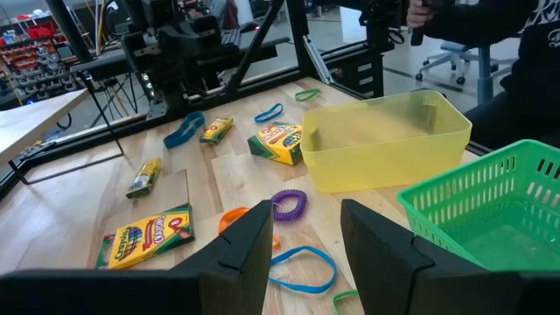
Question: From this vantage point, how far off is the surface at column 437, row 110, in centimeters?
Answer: 37.6

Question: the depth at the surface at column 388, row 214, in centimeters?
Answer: 30.5

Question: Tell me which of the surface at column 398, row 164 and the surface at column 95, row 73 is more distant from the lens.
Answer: surface at column 95, row 73

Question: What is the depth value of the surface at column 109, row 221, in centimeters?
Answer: 40.9

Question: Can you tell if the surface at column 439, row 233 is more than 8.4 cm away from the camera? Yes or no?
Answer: yes

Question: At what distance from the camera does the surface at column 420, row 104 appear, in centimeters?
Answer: 39.6

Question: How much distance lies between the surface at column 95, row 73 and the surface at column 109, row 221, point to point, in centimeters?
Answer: 85.9

